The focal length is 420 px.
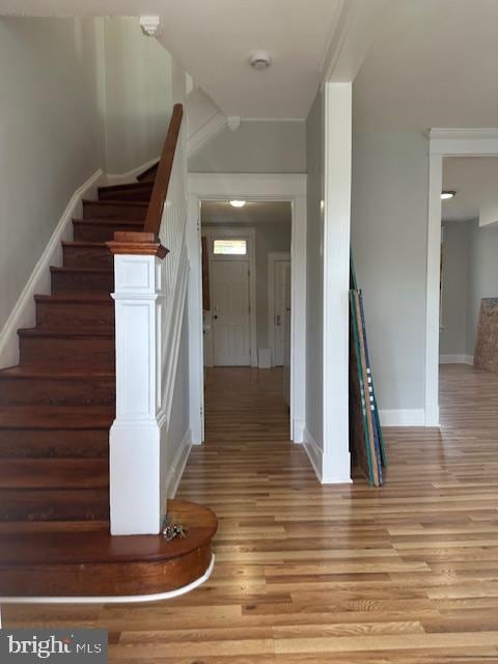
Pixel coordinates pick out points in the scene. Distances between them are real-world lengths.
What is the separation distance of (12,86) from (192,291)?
5.78 feet

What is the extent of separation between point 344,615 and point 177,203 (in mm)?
2507

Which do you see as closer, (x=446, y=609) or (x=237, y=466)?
(x=446, y=609)

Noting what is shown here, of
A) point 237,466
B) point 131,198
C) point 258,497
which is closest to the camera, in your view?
point 258,497

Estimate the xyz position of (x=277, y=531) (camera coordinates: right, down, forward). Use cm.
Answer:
(14, 99, 210)

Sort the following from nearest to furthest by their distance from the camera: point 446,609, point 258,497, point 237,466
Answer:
point 446,609 → point 258,497 → point 237,466

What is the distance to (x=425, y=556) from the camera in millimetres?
1896

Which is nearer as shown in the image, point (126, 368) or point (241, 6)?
point (126, 368)

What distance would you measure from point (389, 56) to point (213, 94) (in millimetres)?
1193

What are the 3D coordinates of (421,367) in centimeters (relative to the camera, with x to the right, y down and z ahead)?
(155, 32, 380)

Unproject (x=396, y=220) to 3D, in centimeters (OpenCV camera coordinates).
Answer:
(131, -99, 376)

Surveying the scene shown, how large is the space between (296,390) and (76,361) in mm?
1803

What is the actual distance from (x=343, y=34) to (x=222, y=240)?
18.7 ft

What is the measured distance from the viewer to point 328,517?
225 cm

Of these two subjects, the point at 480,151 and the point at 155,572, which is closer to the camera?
the point at 155,572

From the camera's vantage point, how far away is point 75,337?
246 cm

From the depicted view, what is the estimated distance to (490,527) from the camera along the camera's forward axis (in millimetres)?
2143

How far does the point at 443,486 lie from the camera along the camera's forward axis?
2.63m

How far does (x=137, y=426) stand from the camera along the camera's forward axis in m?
1.71

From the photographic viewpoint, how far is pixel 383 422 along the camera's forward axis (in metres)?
3.83

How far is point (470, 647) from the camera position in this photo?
1390 mm

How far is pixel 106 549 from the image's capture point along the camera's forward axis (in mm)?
1645

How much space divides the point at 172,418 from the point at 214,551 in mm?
884
